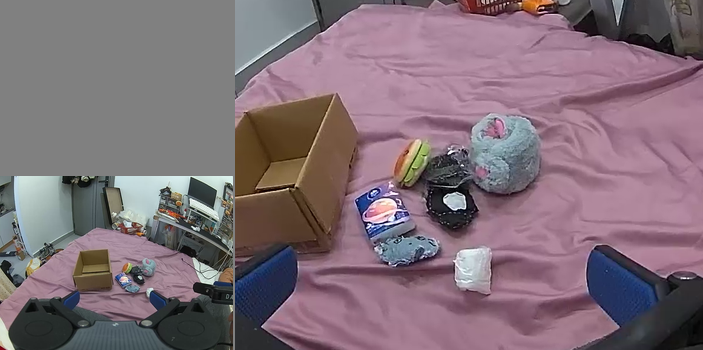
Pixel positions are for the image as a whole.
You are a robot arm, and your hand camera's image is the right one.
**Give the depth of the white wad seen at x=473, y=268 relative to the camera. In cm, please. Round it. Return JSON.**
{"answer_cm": 40}

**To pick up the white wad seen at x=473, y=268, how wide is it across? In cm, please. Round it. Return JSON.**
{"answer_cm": 4}

